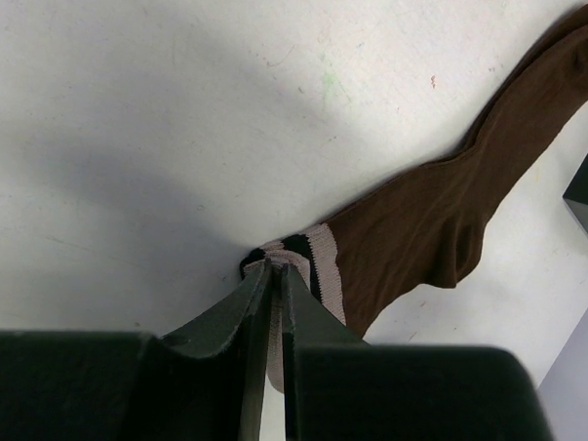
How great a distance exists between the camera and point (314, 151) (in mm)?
155

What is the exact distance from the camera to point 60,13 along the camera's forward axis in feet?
0.303

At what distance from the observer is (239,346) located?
0.070 metres

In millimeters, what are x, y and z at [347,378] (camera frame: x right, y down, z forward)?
(5, 13, 32)

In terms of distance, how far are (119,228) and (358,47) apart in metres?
0.110

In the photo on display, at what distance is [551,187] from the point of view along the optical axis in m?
0.314

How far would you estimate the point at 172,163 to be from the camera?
0.123m

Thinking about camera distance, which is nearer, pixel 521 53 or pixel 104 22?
pixel 104 22

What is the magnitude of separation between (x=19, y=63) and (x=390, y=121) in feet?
0.452

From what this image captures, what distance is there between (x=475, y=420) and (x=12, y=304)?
0.127 m

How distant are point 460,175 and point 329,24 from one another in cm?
11.7

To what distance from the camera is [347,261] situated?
18.5cm

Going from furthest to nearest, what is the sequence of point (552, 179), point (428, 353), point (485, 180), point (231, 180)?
point (552, 179)
point (485, 180)
point (231, 180)
point (428, 353)

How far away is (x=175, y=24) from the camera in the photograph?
10.8 cm

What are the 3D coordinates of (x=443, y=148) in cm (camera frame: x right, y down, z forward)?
(8.0, -3.9, 20.5)

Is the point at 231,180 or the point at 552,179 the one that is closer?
the point at 231,180

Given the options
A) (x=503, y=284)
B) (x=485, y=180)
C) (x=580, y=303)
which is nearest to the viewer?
(x=485, y=180)

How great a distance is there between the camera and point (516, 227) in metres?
0.304

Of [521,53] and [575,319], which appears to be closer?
[521,53]

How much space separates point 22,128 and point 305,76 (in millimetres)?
90

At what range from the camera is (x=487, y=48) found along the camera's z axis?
0.637ft

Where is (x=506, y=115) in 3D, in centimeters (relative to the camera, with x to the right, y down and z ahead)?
(12.3, -6.1, 22.1)

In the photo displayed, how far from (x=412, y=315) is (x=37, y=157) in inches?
9.18
